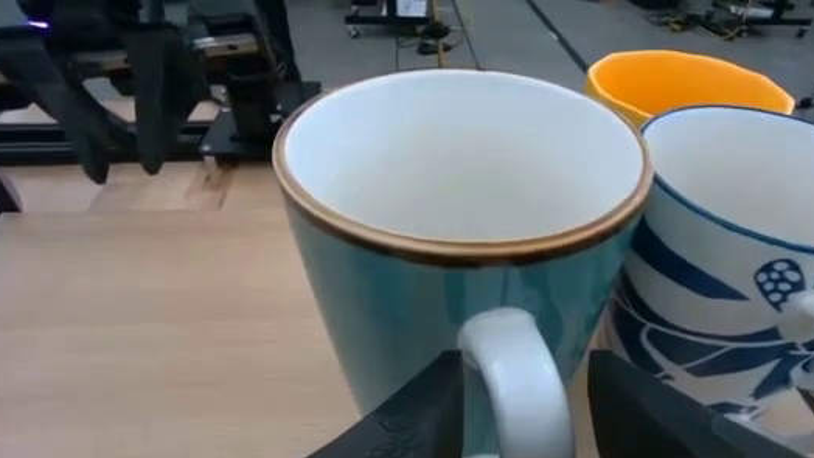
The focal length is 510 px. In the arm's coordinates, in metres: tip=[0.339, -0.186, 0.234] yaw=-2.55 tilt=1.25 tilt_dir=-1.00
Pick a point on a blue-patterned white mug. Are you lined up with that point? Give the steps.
Blue-patterned white mug: at (793, 222)
Where the gripper would land if lowered straight down: (531, 366)
Offset right in the image ≈ 0.096 m
Offset up in the image ≈ 0.073 m
Image right, in the arm's axes = (cos(yaw), sin(yaw)) = (cos(-2.55), sin(-2.55)) = (-0.830, -0.558)
Image up, in the arm's axes = (-sin(yaw), cos(yaw)) = (0.558, -0.830)
Move = offset right × image right + offset up × image up = 0.096 × (-0.830, -0.558) + 0.073 × (0.558, -0.830) = (-0.039, -0.114) m
New position = tip + move = (0.339, -0.186) + (-0.039, -0.114) = (0.300, -0.300) m
Distance to move = √((-0.039)² + (-0.114)²) = 0.120 m
Lined up (within 0.02 m)? 0.120 ≥ 0.02, so no
